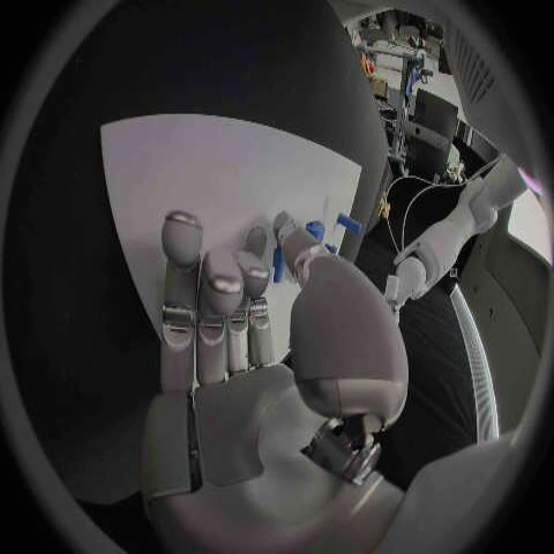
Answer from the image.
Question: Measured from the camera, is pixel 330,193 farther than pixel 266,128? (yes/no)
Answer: Yes.

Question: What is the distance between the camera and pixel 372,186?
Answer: Its depth is about 41.7 cm.

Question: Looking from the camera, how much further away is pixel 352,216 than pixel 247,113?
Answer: By about 27.2 cm.

